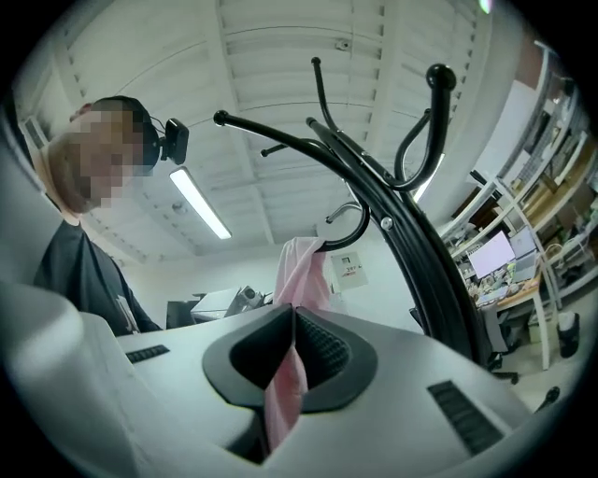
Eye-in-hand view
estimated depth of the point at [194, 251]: 2.41 metres.
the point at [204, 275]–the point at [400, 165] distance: 2.96 metres.
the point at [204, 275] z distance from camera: 2.27 metres.
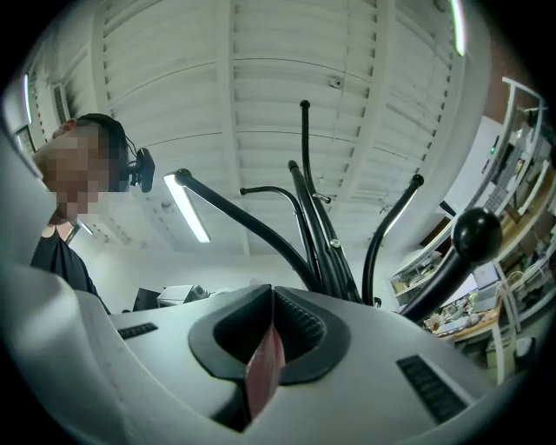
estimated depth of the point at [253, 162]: 1.42 metres.
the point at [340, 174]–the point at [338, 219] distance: 0.87 metres.
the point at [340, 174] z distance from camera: 1.58 metres.
